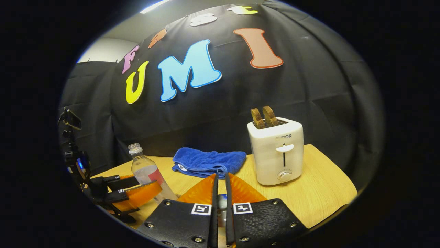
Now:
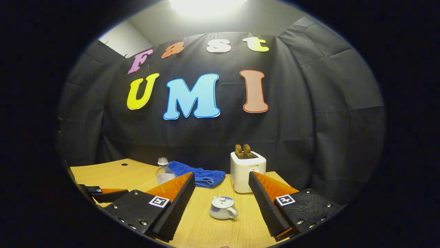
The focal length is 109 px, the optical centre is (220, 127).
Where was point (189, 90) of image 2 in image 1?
[181, 63]
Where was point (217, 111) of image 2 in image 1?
[218, 74]
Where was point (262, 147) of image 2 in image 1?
[289, 111]
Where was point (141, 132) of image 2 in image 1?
[144, 123]
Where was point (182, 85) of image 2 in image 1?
[172, 61]
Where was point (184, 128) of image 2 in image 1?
[185, 104]
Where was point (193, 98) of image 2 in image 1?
[187, 69]
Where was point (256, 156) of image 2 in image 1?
[284, 122]
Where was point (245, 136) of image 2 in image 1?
[263, 100]
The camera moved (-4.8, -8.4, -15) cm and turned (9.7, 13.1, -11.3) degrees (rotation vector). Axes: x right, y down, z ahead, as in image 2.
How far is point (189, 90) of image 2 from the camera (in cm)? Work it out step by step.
Same point in image 1: (181, 63)
Lens distortion: too large to triangulate
Depth by eye ≈ 61.3 cm
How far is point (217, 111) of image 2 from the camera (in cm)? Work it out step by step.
Same point in image 1: (218, 74)
Lens distortion: too large to triangulate
Depth by eye ≈ 58.6 cm
